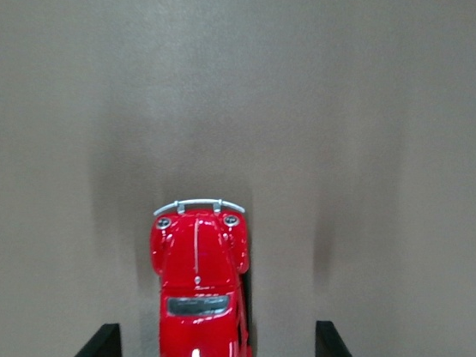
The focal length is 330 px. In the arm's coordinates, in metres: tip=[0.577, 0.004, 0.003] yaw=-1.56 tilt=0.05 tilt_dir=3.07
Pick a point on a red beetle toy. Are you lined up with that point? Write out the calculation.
Red beetle toy: at (201, 294)
Going straight down, the gripper lands at: (220, 329)
Error right in the picture ≈ -0.007 m
Error up in the picture ≈ 0.025 m
Picture right, in the arm's axes = (cos(yaw), sin(yaw)) = (cos(-1.56), sin(-1.56)) = (0.011, -1.000)
Picture up, in the arm's axes = (-sin(yaw), cos(yaw)) = (1.000, 0.011)
Move = error right * picture right + error up * picture up = -0.007 * (0.011, -1.000) + 0.025 * (1.000, 0.011) = (0.025, 0.007) m
New position = tip + move = (0.577, 0.004) + (0.025, 0.007) = (0.602, 0.011) m
Distance to move = sqrt(0.025^2 + 0.007^2) = 0.026 m
Lined up (within 0.02 m)? 0.026 >= 0.02, so no
